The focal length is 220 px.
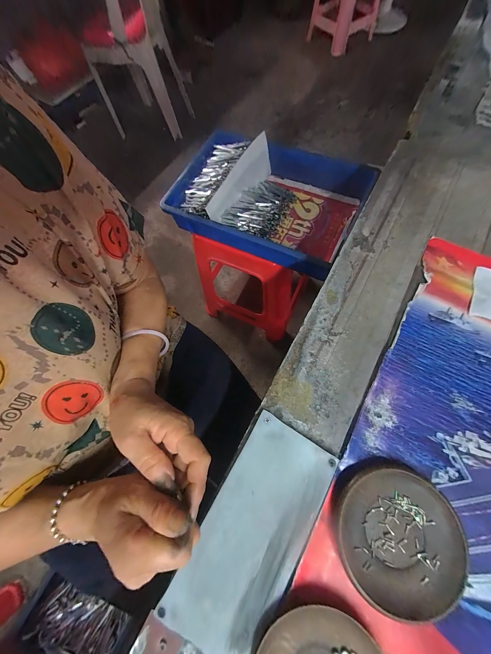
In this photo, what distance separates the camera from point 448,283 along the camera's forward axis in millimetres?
300

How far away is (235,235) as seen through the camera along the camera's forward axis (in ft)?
1.577

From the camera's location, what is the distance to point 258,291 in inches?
40.27

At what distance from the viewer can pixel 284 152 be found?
0.555m

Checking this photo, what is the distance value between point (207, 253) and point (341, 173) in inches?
15.46

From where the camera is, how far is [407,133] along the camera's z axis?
1.377ft

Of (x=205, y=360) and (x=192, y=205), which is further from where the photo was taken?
(x=192, y=205)

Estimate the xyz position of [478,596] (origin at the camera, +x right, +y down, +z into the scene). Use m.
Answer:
(0.212, 0.244, 0.202)

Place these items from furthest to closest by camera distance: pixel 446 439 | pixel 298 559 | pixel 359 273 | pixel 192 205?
pixel 192 205, pixel 359 273, pixel 446 439, pixel 298 559

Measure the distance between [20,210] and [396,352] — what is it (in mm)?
384

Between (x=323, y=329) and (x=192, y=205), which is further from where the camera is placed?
(x=192, y=205)

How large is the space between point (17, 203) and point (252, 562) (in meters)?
0.359

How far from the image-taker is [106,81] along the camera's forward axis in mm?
1342

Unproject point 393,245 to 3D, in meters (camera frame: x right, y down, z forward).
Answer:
(0.218, -0.120, 0.328)

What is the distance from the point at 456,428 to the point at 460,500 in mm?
69

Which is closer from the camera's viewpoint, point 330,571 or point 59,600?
point 330,571

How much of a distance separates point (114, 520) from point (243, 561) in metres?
0.129

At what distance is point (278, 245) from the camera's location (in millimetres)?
446

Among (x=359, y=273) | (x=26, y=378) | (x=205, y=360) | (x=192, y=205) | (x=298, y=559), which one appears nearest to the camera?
(x=26, y=378)

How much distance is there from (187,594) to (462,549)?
0.255m

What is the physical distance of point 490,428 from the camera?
0.805ft

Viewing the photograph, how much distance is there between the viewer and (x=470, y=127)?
405 millimetres

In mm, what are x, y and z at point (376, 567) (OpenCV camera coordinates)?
(121, 223, 206)
